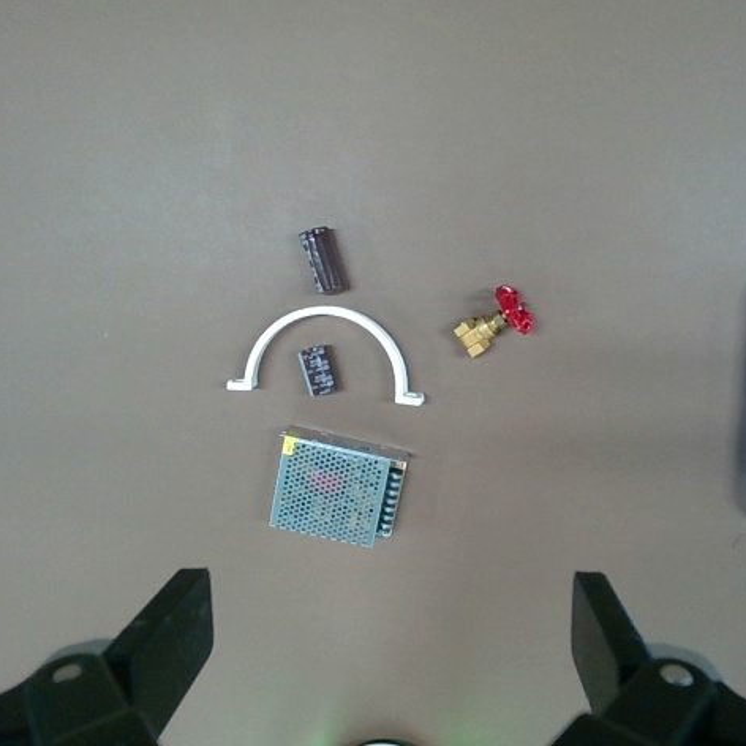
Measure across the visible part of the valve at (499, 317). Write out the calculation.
Physical span ≈ 7.0 cm
Edge pixels: (462, 340), (523, 304)
Span in pixels = √((523 - 462)² + (340 - 304)²) = 71 px
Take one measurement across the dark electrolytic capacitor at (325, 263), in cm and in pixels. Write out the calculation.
Physical span ≈ 6.5 cm
Edge pixels: (314, 228), (335, 292)
Span in pixels = √((335 - 314)² + (292 - 228)²) = 67 px
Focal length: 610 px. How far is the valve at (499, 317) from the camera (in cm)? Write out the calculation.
Distance from the camera = focal length × physical span / span in pixels = 610 × 7.0 / 71 = 60.1 cm
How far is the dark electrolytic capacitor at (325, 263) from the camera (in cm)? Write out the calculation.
Distance from the camera = focal length × physical span / span in pixels = 610 × 6.5 / 67 = 59.2 cm
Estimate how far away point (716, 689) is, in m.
0.102
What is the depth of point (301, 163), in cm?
60.4
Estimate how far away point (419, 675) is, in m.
0.692
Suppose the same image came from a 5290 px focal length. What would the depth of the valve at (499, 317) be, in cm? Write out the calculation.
Distance from the camera = focal length × physical span / span in pixels = 5290 × 7.0 / 71 = 521.5 cm
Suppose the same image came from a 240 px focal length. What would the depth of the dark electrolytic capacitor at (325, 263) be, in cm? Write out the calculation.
Distance from the camera = focal length × physical span / span in pixels = 240 × 6.5 / 67 = 23.3 cm
